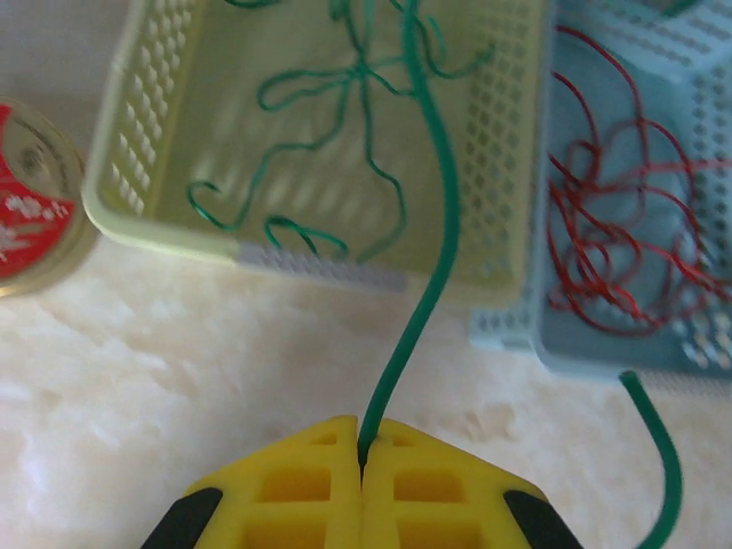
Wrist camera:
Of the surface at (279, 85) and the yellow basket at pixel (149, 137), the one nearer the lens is the yellow basket at pixel (149, 137).
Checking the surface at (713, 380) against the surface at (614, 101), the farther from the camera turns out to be the surface at (614, 101).
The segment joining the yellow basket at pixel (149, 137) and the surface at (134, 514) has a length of 20 centimetres.
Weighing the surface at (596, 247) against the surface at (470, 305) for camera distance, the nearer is the surface at (470, 305).
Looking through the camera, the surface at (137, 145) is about 22 centimetres away.
